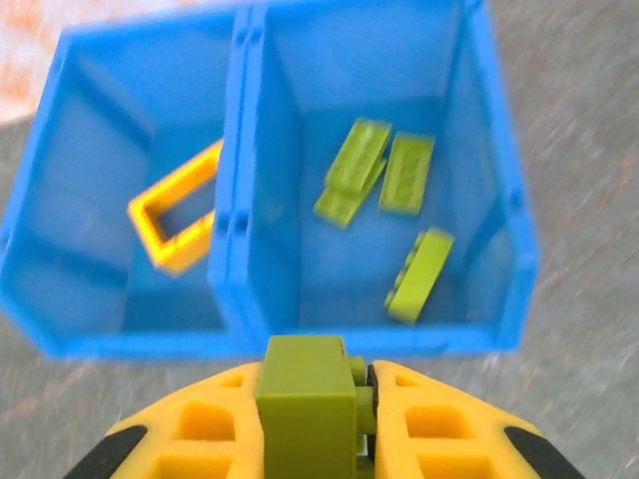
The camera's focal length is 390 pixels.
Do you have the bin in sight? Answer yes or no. Yes.
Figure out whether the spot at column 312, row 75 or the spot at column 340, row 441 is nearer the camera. The spot at column 340, row 441.
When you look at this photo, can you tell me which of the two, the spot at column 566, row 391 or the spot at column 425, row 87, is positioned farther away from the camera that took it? The spot at column 425, row 87.
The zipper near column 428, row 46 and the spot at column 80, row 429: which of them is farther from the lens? Zipper not found.
